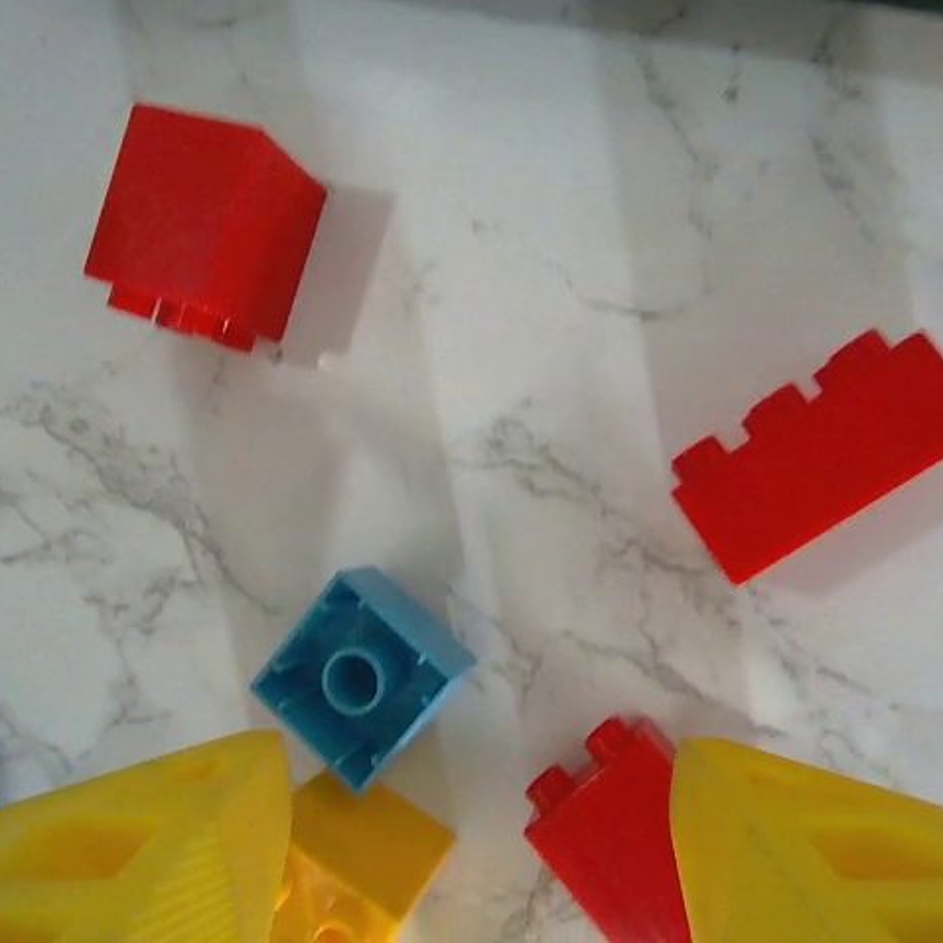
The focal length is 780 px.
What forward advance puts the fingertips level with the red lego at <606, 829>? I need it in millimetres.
35 mm.
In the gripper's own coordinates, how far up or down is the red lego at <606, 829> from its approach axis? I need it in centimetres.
4.9 cm down.
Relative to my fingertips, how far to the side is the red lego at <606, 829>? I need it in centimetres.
2.3 cm right.
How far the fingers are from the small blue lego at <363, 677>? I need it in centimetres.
6.9 cm.
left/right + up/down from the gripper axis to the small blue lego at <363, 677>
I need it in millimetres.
24 mm left and 32 mm down.
